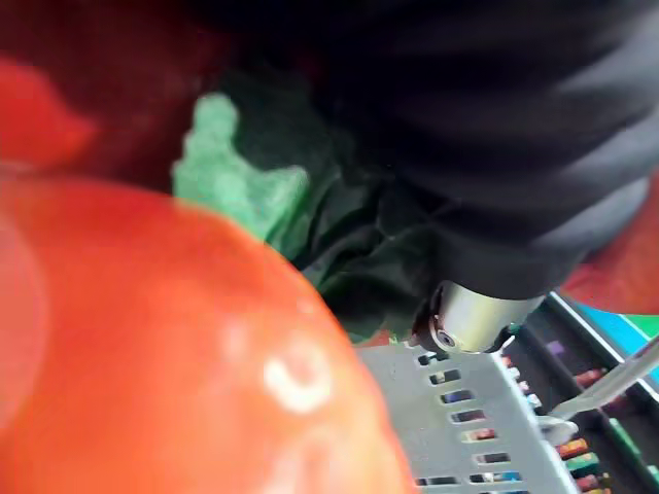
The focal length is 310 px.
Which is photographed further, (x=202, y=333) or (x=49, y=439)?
(x=202, y=333)

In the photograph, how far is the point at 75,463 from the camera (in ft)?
0.21

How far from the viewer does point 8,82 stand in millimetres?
96

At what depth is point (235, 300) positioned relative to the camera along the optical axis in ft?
0.33

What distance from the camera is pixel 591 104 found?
95 mm

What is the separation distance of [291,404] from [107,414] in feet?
0.15

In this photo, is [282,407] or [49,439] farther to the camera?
[282,407]

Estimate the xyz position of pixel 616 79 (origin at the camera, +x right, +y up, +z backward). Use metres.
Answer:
(0.083, 0.053, -0.092)

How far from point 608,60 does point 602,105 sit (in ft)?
0.04

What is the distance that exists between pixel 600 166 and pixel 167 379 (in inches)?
6.02

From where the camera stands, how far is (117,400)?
0.07 meters

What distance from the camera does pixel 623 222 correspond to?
134mm

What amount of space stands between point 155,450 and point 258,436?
0.080ft

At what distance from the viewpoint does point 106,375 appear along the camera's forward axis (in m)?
0.07

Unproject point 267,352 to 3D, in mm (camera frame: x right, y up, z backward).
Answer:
(-22, -29, -96)

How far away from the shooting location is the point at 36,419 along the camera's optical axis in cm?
6.5

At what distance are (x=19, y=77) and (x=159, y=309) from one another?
8.8 centimetres

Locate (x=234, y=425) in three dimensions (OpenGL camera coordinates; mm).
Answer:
(-27, -44, -82)

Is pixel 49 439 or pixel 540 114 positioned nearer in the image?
pixel 49 439

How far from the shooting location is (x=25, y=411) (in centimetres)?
6.5

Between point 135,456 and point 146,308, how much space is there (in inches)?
1.45
